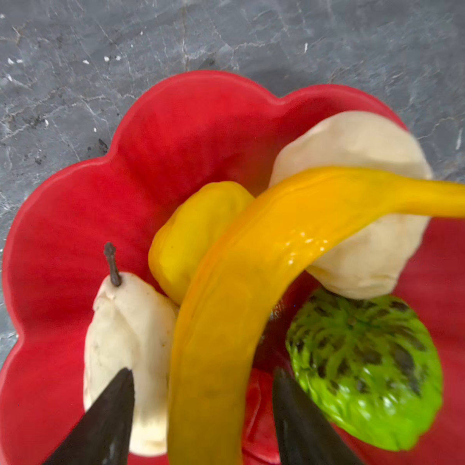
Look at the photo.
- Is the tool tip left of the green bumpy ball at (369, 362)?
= yep
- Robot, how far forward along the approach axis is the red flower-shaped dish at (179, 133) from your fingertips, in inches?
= 3.3
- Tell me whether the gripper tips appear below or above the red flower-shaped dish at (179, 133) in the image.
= below
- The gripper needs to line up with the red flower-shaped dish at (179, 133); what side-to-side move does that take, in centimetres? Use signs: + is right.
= -1.2
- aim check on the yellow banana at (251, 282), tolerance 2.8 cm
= nope
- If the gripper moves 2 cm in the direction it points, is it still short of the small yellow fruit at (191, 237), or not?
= yep
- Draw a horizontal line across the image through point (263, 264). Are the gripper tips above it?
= nope
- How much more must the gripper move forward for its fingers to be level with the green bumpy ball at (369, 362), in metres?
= 0.013
